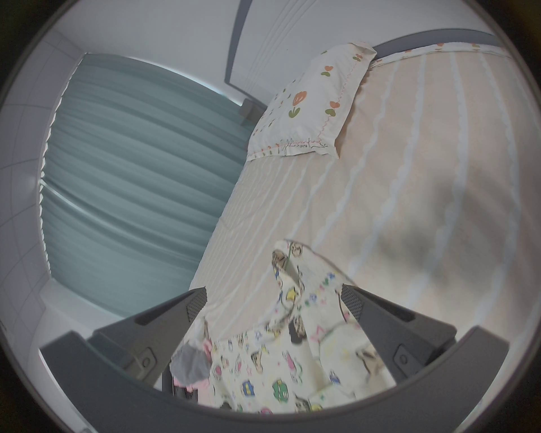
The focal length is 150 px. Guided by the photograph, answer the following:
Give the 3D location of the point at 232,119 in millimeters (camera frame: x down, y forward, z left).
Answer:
(-919, 1197, 355)

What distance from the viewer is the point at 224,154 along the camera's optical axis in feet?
4.183

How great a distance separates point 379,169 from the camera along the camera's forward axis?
0.177 m

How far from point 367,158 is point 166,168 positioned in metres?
1.468

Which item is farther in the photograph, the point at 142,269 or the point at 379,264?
the point at 142,269

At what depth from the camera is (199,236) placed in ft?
4.689

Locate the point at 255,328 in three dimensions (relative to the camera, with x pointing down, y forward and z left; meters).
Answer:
(0.237, 0.263, 0.031)

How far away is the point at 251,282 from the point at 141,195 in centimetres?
141.8

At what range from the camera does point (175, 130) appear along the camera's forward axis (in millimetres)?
1032

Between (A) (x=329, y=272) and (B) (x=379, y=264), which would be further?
(A) (x=329, y=272)

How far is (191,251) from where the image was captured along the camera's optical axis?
4.748ft

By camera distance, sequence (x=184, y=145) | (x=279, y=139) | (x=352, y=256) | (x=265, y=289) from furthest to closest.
1. (x=184, y=145)
2. (x=279, y=139)
3. (x=265, y=289)
4. (x=352, y=256)

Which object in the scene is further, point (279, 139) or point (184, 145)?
point (184, 145)

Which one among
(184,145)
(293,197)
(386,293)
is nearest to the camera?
(386,293)

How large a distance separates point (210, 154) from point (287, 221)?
121.8 centimetres

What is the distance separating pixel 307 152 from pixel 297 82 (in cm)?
32.1

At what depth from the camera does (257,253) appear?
391mm

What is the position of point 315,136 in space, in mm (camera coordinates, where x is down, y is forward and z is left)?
(-164, 268, -91)

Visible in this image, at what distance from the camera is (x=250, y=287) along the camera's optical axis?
35.6 cm

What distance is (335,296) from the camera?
0.151 m

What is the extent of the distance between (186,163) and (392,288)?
148.5 centimetres

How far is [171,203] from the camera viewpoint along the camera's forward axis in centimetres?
122.4

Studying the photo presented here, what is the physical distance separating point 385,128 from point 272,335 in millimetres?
400
